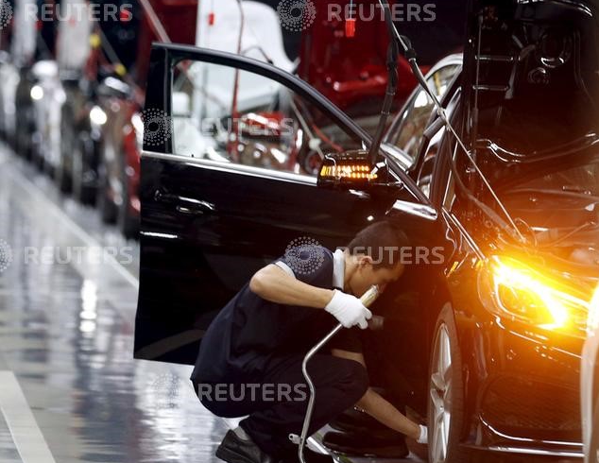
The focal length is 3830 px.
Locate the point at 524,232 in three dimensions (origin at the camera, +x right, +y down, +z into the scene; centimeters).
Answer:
(87, 1, 1481)

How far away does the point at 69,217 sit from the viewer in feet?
126

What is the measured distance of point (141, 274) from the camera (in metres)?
16.9

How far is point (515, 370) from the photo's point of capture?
13.3m

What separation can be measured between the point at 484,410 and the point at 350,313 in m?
1.51

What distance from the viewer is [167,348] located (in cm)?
1697

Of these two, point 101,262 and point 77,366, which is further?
point 101,262

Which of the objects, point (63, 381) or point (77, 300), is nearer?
point (63, 381)

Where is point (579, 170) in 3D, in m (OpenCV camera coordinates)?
(1.23, -0.27, 16.80)

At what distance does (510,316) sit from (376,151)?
2069 mm

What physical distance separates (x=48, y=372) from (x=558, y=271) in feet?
22.9

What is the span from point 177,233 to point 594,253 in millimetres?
2994

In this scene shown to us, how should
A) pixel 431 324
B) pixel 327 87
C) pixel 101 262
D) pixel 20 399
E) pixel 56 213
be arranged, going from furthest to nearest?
pixel 56 213 → pixel 101 262 → pixel 327 87 → pixel 20 399 → pixel 431 324

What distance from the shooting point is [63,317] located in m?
24.7

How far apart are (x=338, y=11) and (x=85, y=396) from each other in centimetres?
748

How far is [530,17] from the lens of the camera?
1550 centimetres

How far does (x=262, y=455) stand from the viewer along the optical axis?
15.6 meters

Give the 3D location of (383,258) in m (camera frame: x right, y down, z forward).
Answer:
(0.33, 0.11, 15.24)

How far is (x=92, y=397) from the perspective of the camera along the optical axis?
749 inches

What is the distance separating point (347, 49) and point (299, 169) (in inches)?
126

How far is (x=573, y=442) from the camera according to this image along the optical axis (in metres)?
13.5

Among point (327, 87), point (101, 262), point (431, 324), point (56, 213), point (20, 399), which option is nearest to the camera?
point (431, 324)

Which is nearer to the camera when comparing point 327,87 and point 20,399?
point 20,399
